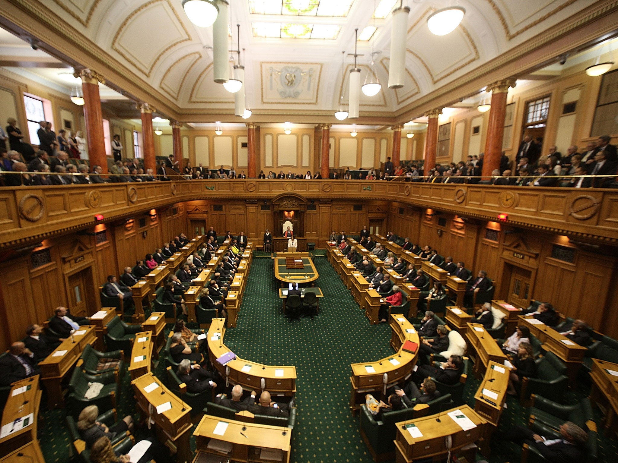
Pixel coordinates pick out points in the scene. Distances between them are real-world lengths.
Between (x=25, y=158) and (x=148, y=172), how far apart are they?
583 centimetres

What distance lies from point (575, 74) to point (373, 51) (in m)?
8.31

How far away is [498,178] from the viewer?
902cm

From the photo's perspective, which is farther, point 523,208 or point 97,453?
point 523,208

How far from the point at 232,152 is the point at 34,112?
37.3 ft

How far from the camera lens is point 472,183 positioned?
10.4 m

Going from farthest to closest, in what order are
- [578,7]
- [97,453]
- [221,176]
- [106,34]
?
[221,176], [106,34], [578,7], [97,453]

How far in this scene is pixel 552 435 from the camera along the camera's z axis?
4.48m

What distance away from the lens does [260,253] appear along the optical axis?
56.9ft

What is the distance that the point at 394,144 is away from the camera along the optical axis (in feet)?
61.2

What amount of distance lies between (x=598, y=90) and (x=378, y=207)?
11155 millimetres

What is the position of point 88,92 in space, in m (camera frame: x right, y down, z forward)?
(-6.94, -4.37, 9.05)

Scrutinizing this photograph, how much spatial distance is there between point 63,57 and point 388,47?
12947 mm

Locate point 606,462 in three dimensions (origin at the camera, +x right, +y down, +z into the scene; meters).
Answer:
(4.67, 3.64, 4.53)

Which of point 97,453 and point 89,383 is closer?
point 97,453

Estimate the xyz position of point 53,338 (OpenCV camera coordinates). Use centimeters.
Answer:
(-571, 241, 645)

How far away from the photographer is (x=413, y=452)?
4.06 meters

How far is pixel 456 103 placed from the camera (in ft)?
45.8

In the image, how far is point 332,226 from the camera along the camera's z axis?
61.8ft

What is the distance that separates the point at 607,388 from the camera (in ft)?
16.5

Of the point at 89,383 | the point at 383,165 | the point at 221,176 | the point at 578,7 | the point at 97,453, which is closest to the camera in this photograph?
the point at 97,453

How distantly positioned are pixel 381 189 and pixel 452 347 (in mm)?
12188

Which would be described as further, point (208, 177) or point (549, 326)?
point (208, 177)
